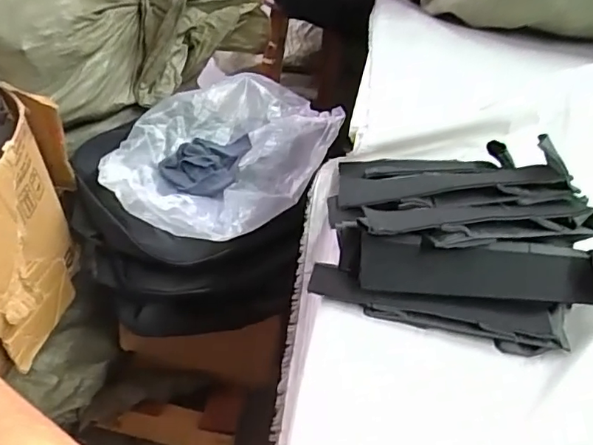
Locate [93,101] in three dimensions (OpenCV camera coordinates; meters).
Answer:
(-0.410, -0.244, 1.109)

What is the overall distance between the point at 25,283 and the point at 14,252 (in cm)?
4.9

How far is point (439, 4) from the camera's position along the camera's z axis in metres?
1.02

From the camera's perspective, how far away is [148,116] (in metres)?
1.03

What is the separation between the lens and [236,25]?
119.4cm

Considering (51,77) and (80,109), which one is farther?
(80,109)

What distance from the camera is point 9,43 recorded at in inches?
35.65

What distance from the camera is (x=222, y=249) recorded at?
2.817 ft

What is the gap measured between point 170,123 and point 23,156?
292 millimetres

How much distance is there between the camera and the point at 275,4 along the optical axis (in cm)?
153.1

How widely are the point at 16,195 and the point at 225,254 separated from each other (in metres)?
0.31

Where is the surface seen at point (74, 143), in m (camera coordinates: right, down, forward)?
(-0.463, -0.164, 1.146)

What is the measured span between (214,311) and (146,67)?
1.842 ft

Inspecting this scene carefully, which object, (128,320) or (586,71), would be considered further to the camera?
(128,320)

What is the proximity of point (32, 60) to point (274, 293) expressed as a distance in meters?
0.58

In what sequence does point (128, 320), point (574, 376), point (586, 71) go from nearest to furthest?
point (574, 376) → point (586, 71) → point (128, 320)

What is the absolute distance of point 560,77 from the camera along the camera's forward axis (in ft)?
2.48

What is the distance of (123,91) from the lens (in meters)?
1.15

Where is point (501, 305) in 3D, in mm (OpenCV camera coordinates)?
(157, 64, 424)

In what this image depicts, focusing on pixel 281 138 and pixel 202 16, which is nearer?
pixel 281 138

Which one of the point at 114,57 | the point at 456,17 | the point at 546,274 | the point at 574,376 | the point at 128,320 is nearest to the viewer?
the point at 574,376

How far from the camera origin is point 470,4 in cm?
97.9

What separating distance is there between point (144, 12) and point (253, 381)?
2.630 feet
